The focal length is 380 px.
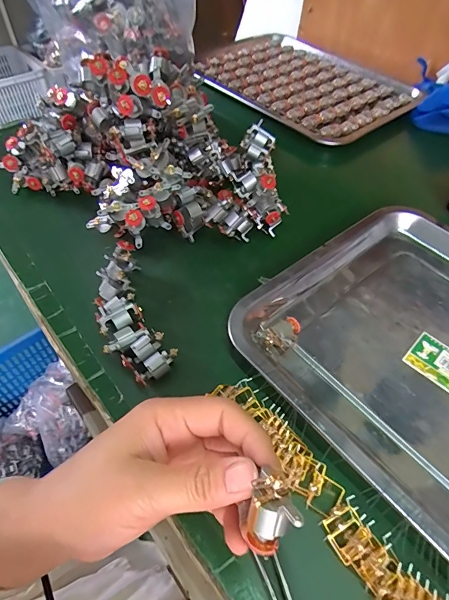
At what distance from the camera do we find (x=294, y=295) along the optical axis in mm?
334

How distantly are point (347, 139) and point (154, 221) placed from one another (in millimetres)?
314

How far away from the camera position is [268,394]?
26.3 centimetres

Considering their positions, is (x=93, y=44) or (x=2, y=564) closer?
(x=2, y=564)

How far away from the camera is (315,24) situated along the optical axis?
70.9cm

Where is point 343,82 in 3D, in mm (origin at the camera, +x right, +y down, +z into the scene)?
(190, -349, 609)

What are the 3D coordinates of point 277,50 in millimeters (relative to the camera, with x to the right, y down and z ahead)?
(95, -447, 680)

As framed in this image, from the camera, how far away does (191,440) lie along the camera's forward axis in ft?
0.629

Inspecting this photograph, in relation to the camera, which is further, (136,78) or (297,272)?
(297,272)

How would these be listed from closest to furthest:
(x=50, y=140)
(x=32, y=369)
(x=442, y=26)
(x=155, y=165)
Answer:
(x=155, y=165), (x=50, y=140), (x=442, y=26), (x=32, y=369)

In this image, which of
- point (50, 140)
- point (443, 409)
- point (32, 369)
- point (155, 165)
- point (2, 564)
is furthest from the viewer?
point (32, 369)

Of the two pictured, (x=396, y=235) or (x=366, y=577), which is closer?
(x=366, y=577)

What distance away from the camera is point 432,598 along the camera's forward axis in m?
0.197

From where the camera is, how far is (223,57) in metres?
0.648

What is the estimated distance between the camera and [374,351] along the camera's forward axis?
310 mm

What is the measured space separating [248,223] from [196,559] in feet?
0.917

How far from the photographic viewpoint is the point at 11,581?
198mm

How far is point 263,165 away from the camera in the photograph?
0.422 metres

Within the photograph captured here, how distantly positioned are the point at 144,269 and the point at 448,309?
0.907 feet

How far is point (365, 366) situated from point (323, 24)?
0.689m

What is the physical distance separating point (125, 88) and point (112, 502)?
29.0 cm

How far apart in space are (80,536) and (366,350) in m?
0.239

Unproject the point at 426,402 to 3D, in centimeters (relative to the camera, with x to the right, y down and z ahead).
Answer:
(15.0, 7.6, 28.2)
